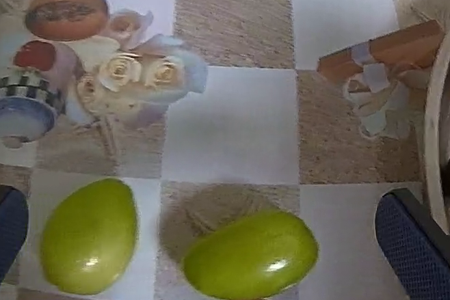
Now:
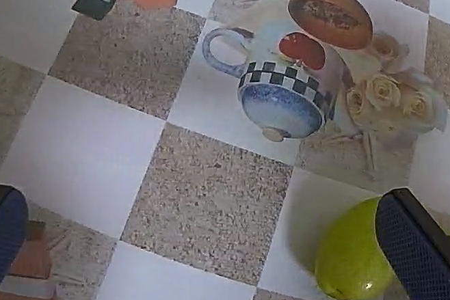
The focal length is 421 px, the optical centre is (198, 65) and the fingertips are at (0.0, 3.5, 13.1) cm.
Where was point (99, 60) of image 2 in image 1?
out of view
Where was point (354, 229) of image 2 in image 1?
[66, 220]
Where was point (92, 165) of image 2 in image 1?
out of view
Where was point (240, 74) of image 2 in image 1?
out of view
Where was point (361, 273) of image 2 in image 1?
[72, 264]
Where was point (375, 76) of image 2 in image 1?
[111, 57]
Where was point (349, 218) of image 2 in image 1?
[62, 209]
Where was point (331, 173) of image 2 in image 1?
[68, 167]
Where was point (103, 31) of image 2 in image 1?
out of view
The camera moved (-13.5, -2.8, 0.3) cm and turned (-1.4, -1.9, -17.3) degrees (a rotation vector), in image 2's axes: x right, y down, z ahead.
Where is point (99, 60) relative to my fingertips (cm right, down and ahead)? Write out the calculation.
In image 1: out of view, so can't triangulate
Depth ≈ 21.2 cm
Right of the camera = (x - centre x) × depth / focal length = (99 - 198) × 21.2 / 421 = -5.0 cm
Down from the camera = (y - centre y) × depth / focal length = (60 - 65) × 21.2 / 421 = -0.3 cm
Offset = (right, down, depth) - fingertips = (-5.0, -0.3, 21.2) - (0.0, 3.5, 13.1) = (-5.0, -3.8, 8.1) cm
If I closed now, would that point be between the fingertips? no
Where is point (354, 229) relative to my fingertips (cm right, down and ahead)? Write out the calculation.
In image 1: (66, 220)
Lens distortion: too large to triangulate
Depth ≈ 15.8 cm
Right of the camera ≈ 6.5 cm
Down from the camera ≈ 6.8 cm
Offset = (right, down, depth) - fingertips = (6.5, 6.8, 15.8) - (0.0, 3.5, 13.1) = (6.5, 3.3, 2.7) cm
If I closed now, would that point be between the fingertips? no
